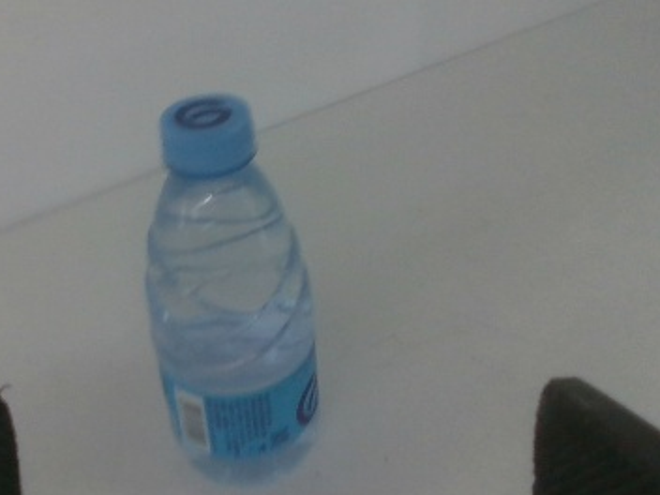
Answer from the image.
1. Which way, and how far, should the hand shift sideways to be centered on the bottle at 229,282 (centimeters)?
1.1 centimeters to the left.
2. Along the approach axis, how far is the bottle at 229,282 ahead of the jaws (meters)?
0.172 meters.
